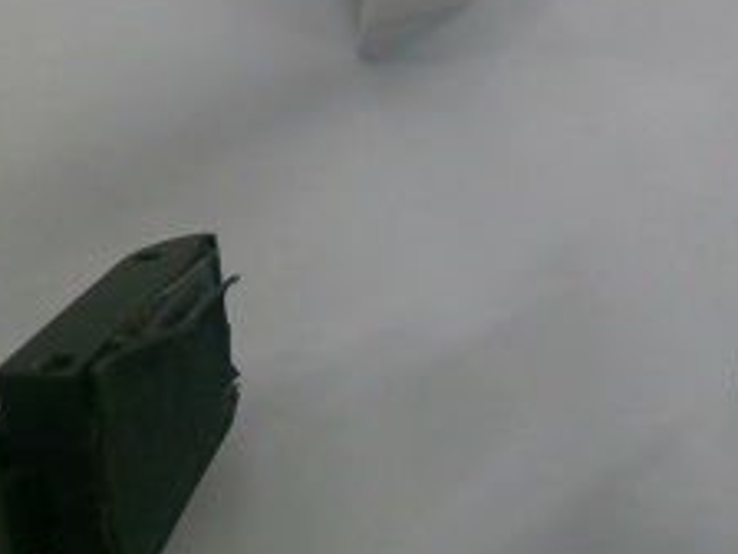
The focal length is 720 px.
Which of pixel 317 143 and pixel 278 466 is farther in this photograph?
pixel 317 143

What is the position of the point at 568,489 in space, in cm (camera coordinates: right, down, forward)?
(3.4, 3.7, 11.9)

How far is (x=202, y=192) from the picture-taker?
5.39 inches

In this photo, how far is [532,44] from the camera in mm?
176

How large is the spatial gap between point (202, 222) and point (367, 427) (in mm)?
48

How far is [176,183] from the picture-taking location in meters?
0.137

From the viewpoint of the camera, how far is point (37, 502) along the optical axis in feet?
0.230

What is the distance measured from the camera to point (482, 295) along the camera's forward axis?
136 mm

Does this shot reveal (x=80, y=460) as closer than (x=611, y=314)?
Yes

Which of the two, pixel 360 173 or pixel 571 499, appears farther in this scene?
pixel 360 173

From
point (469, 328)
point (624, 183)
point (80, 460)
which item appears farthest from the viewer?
point (624, 183)

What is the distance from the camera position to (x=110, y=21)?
155 millimetres

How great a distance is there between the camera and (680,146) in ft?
0.552

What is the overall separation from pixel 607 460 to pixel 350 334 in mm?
51

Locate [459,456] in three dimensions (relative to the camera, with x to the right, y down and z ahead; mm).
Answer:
(15, 30, 119)

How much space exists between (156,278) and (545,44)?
12.9cm

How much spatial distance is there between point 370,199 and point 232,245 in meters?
0.029

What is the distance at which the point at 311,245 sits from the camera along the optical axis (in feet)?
0.442

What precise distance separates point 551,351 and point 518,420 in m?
0.016

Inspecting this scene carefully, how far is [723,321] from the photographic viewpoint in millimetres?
144

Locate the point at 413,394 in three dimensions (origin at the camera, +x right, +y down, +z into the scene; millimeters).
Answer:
(8, 20, 123)

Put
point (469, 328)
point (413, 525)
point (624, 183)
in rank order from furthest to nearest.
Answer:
point (624, 183) > point (469, 328) > point (413, 525)

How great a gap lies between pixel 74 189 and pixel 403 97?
0.229 ft
